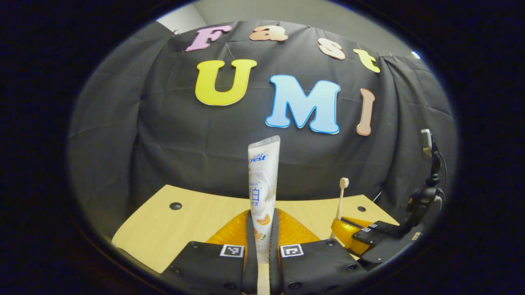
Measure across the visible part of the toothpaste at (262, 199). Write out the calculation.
Physical size ~ 2.3 cm
Edges: (249, 198), (275, 200)
Size in the image = sqrt((275 - 249)**2 + (200 - 198)**2) = 26 px
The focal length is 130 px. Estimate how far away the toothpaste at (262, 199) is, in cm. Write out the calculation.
Distance from the camera = focal length * physical size / size in the image = 130 * 2.3 / 26 = 11.5 cm
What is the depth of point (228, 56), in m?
0.631
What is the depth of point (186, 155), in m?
0.706
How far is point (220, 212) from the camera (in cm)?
47.2
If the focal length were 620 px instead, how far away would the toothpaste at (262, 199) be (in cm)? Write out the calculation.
Distance from the camera = focal length * physical size / size in the image = 620 * 2.3 / 26 = 54.8 cm
